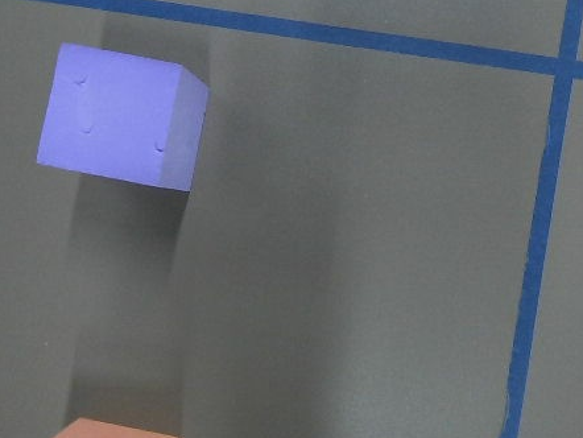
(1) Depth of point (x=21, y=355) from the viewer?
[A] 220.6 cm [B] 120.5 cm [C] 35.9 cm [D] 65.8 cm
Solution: C
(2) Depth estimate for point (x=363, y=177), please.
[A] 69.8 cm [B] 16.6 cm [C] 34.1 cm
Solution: C
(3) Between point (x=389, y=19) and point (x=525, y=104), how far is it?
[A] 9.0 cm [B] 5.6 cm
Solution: A
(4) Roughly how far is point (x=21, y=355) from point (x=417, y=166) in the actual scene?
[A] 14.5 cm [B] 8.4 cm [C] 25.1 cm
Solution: C
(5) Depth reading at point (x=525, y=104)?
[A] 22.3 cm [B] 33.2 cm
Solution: B
